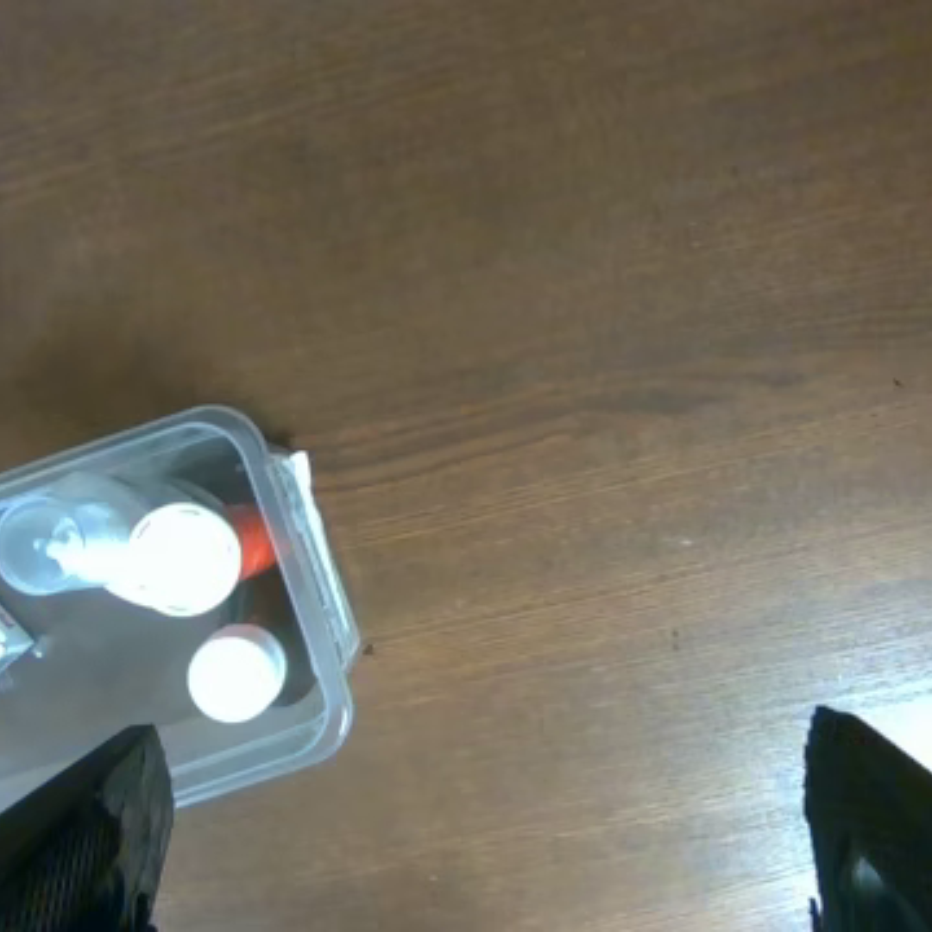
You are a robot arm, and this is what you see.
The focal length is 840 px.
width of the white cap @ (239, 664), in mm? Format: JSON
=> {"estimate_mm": 35}
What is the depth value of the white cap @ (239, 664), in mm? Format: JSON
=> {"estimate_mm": 280}
